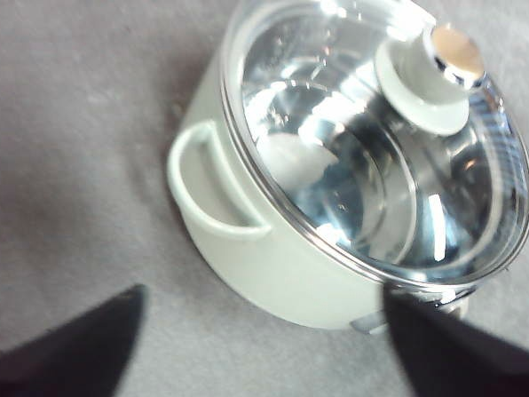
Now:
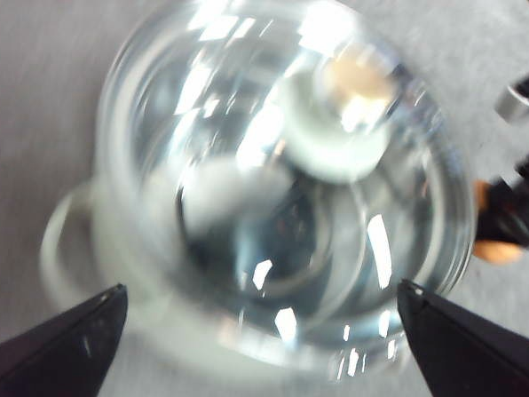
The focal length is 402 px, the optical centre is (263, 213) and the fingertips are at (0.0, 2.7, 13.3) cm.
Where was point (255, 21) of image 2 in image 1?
[354, 6]
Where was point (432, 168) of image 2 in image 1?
[490, 153]
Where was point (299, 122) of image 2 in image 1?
[394, 82]
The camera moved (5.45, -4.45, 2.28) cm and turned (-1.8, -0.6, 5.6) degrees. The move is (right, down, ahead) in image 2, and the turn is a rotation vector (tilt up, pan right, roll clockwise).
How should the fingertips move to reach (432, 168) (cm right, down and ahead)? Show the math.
In image 1: (490, 153)
Lens distortion: small
With the camera's turn undone = (490, 153) rotated by (1.8, 0.6, -5.6) degrees = (489, 117)
Disparity in x = 489 − 432 = 57 px
Pixels from centre = 489 − 263 = 226 px
Depth = (focal length × move right − pixels from centre × move ahead) / disparity = (402 × 5.45 − 226 × 2.28) / 57 = (2190.9 − 515.28) / 57 = 1675.62 / 57 = 29.4 cm
Right of the camera = (x − centre x) × depth / focal length = (432 − 263) × 29.4 / 402 = 12.4 cm
Down from the camera = (y − centre y) × depth / focal length = (168 − 213) × 29.4 / 402 = -3.3 cm
Offset = (right, down, depth) − fingertips = (12.4, -3.3, 29.4) − (0.0, 2.7, 13.3) = (12.4, -6.0, 16.1) cm
Is that point where the fingertips would close? no
